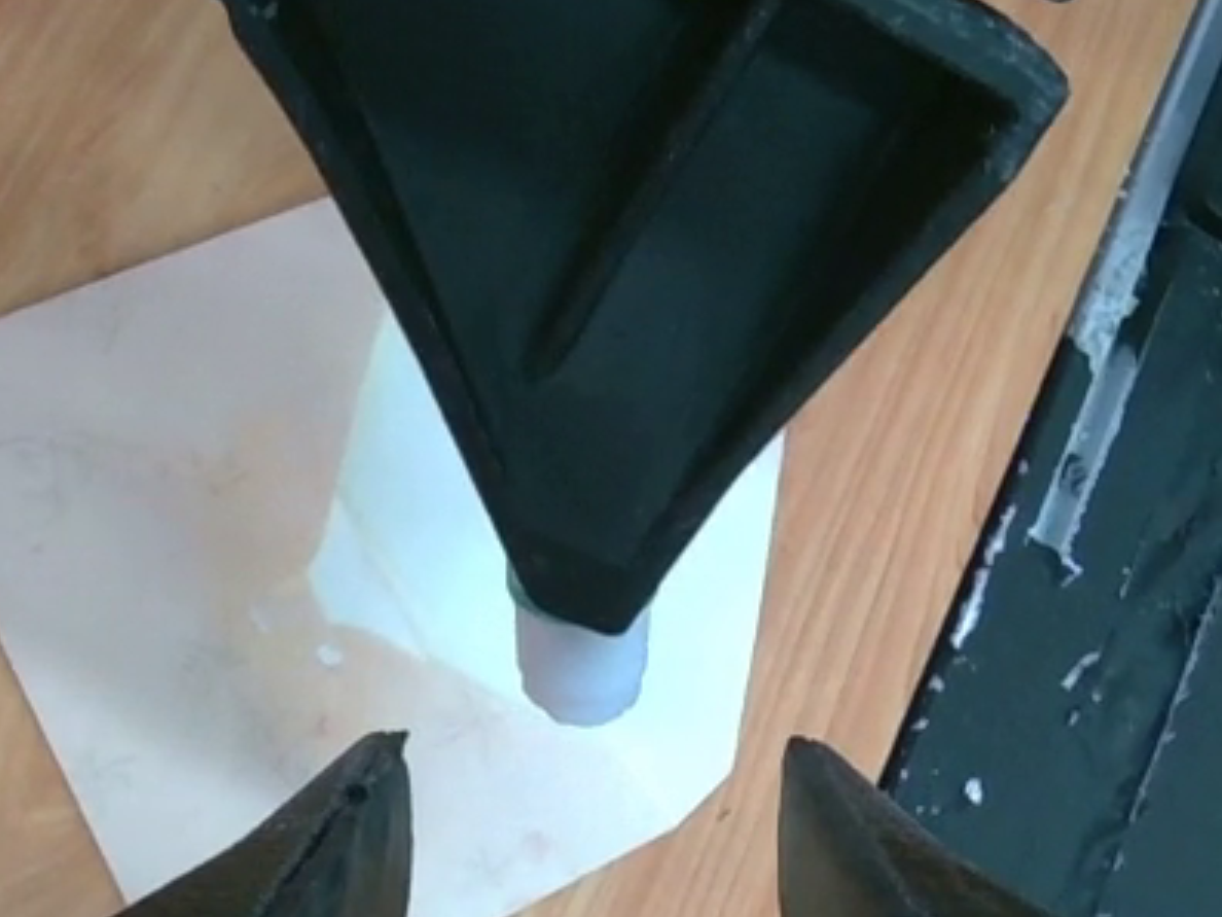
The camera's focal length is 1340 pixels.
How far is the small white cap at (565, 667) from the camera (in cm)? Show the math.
Actual size ≈ 1.6 cm
Opposite edges: (520, 665), (643, 671)
Size in the image = √((643 - 520)² + (671 - 665)²) = 123 px
Distance = focal length · actual size / size in the image = 1340 · 1.6 / 123 = 17.4 cm
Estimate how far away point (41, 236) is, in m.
0.281
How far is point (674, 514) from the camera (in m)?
0.142
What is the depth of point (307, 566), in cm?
28.9
